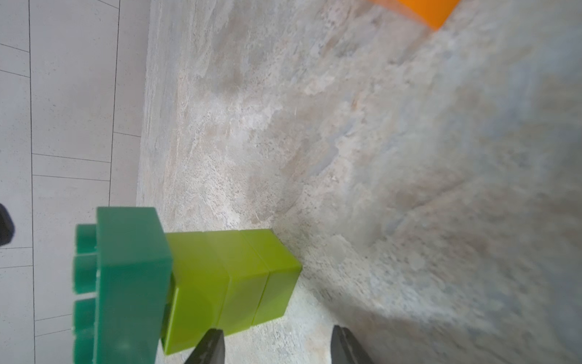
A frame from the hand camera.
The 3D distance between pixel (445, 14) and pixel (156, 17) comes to 19 inches.
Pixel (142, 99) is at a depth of 21 inches.
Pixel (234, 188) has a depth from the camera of 7 inches.
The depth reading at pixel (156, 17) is 16 inches.
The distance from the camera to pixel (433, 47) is 3 inches.
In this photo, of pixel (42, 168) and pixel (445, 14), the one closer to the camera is pixel (445, 14).
